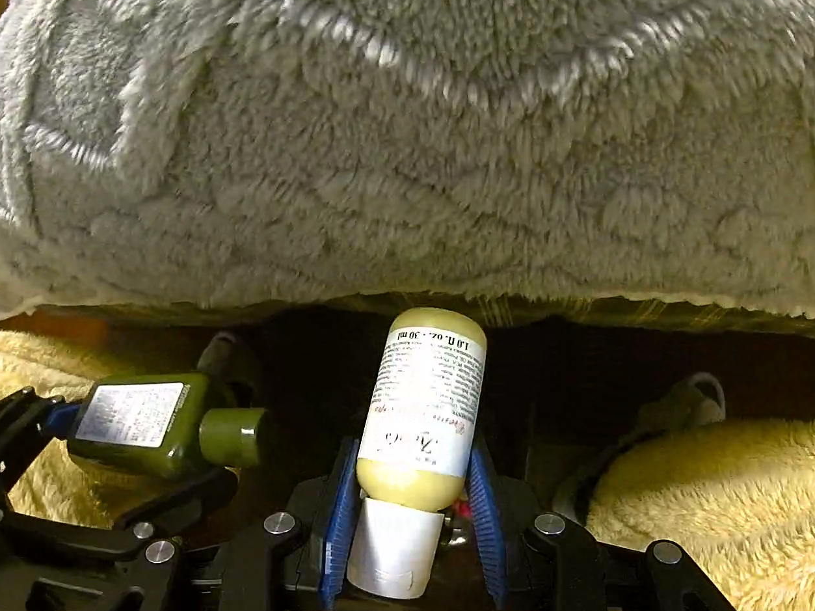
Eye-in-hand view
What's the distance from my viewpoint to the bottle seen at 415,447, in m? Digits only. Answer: 0.097
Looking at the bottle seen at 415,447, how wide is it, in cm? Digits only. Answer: 2.8
